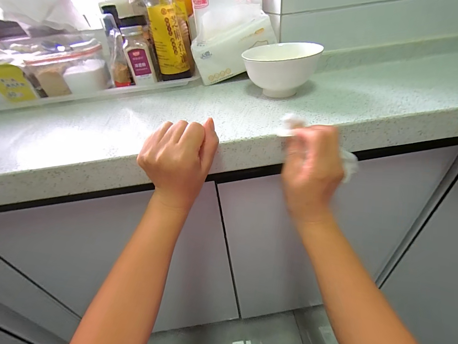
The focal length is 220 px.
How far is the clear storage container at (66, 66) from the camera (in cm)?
47.8
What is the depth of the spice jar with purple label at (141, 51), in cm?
46.2
